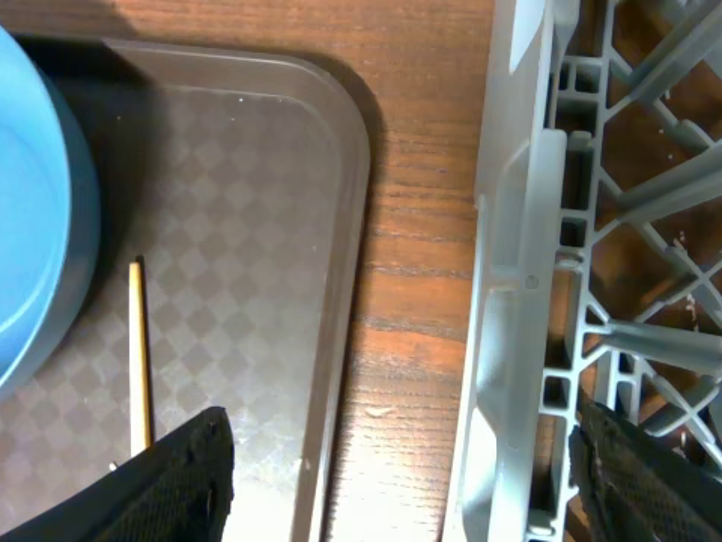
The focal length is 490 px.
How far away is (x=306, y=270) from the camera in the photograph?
229 millimetres

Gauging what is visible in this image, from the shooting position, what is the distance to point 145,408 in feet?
0.772

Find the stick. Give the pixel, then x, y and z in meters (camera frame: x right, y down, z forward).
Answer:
(139, 354), at (-0.104, 0.039, 0.237)

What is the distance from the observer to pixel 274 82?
23.0 centimetres

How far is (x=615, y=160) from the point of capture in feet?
0.690

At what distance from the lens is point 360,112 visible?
22.1 centimetres

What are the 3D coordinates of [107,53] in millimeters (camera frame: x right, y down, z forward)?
(-118, -102, 236)

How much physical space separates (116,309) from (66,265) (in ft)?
0.159

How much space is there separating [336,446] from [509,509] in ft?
0.391

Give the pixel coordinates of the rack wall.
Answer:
(521,303)

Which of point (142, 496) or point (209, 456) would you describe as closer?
point (142, 496)

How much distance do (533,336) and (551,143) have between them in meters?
0.049

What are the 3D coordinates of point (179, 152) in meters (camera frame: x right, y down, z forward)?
(-0.087, -0.057, 0.241)

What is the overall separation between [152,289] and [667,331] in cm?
21.6

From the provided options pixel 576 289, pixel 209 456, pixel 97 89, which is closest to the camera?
pixel 209 456

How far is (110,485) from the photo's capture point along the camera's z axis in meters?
0.067

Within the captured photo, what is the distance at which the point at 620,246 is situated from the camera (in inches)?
8.18

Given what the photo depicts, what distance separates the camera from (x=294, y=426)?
226 millimetres

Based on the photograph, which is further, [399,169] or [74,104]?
[74,104]
